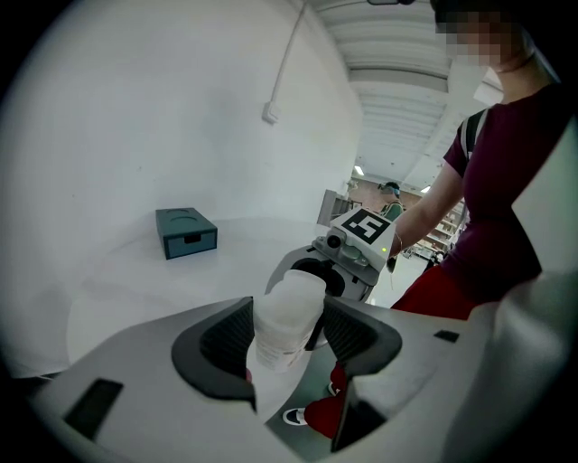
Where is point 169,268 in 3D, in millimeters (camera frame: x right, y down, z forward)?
(-288, 89, 260)

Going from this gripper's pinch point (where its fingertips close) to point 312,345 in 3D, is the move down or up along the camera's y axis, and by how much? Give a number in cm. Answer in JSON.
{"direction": "down", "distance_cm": 5.4}

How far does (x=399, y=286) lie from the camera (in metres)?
2.01

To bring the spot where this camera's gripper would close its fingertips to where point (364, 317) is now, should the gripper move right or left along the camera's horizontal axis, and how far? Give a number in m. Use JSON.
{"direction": "right", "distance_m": 0.037}

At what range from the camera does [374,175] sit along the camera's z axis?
3.91 m

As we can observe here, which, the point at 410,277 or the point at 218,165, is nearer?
the point at 218,165

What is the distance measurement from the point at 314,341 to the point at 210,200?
2.095ft

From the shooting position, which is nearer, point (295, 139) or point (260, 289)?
point (260, 289)

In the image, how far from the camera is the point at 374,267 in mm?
162

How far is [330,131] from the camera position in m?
1.18

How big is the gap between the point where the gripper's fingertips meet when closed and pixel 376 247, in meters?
0.11

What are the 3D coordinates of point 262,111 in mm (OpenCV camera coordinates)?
(-139, -619, 565)

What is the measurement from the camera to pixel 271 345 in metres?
0.10

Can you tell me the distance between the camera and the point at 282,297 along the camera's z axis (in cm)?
10.8

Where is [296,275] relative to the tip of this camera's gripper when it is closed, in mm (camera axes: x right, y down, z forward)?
(0, -9, 22)

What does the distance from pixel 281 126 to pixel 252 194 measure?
45.8cm

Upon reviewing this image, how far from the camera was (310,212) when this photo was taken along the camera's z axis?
1430 mm

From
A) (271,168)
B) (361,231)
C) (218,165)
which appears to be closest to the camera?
(361,231)

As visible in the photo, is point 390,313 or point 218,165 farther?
point 218,165

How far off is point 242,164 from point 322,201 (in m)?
1.18

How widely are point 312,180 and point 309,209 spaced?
30.0 centimetres

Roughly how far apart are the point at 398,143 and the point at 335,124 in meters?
2.46

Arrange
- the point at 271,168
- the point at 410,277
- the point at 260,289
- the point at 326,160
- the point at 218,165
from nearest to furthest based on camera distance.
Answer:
the point at 260,289 < the point at 218,165 < the point at 271,168 < the point at 326,160 < the point at 410,277

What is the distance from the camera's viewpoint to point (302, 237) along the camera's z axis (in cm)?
69.0

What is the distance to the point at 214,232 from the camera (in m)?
0.37

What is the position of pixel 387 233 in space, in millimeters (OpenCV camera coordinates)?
(130, 3, 157)

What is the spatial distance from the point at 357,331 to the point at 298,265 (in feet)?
0.36
